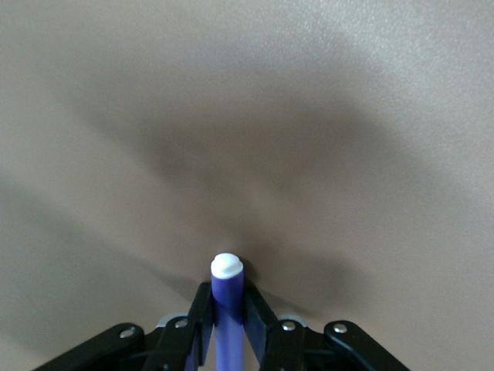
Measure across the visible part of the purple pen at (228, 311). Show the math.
Physical span ≈ 1.3 cm
Opposite edges: (214, 311), (241, 311)
Apparent span = 241 - 214 = 27 px
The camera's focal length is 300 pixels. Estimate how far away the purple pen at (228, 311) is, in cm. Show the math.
Depth = focal length × physical span / apparent span = 300 × 1.3 / 27 = 14.4 cm
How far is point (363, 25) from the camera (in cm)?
10.0
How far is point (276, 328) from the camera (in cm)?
11.2
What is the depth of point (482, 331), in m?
0.138
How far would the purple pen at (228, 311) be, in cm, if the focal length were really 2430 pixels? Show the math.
Depth = focal length × physical span / apparent span = 2430 × 1.3 / 27 = 117.0 cm
